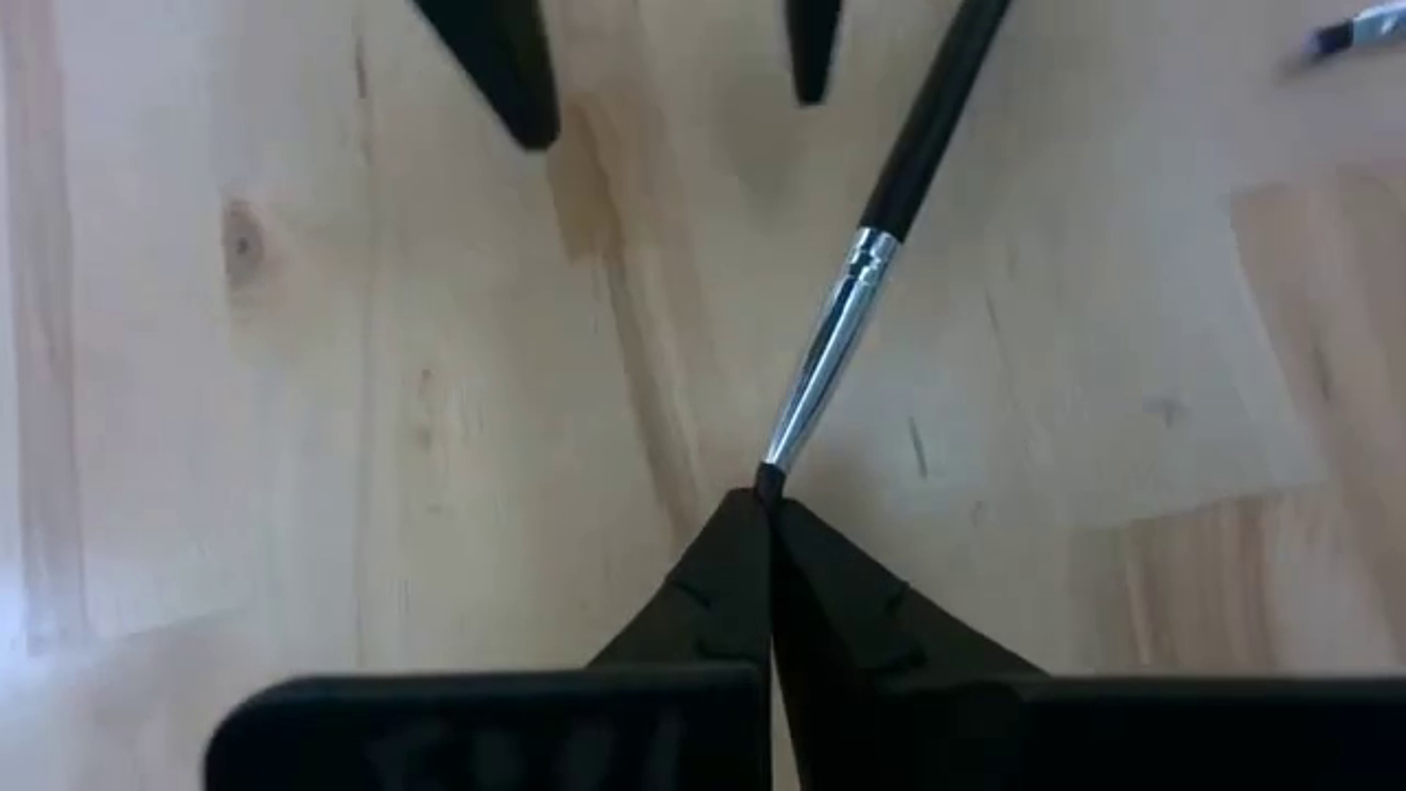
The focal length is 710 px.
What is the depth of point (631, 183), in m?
0.129
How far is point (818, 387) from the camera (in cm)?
11.7
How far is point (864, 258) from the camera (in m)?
0.120
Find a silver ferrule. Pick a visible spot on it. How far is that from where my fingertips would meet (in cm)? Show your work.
Where the fingertips would meet: pixel (775, 526), depth ≈ 11.0 cm
Silver ferrule: pixel (875, 244), depth ≈ 12.0 cm
Forward = object depth - fingertip depth = 12.0 - 11.0 = 1.0 cm
Right of the fingertips ≈ 1.8 cm
Down from the fingertips ≈ -4.5 cm
Distance = sqrt(forward^2 + right^2 + down^2) = sqrt(1.0^2 + 1.8^2 + (-4.5)^2) = 4.9 cm
